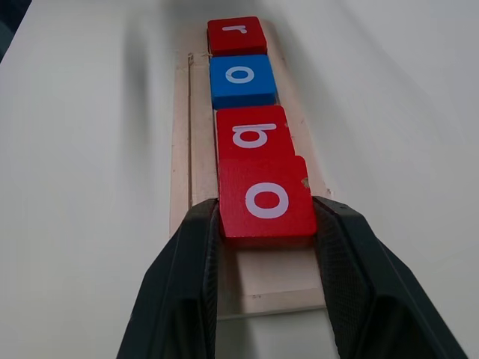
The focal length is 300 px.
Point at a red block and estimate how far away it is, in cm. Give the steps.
Position in the image: (238, 35)
Edge pixels: (208, 38), (264, 34)
Apparent size = √((264 - 208)² + (38 - 34)²) = 56 px
Real size ≈ 3.1 cm
Distance from the camera = focal length · real size / apparent size = 300 · 3.1 / 56 = 16.6 cm
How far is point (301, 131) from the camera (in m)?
0.14
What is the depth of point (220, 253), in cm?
9.5
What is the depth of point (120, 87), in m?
0.17
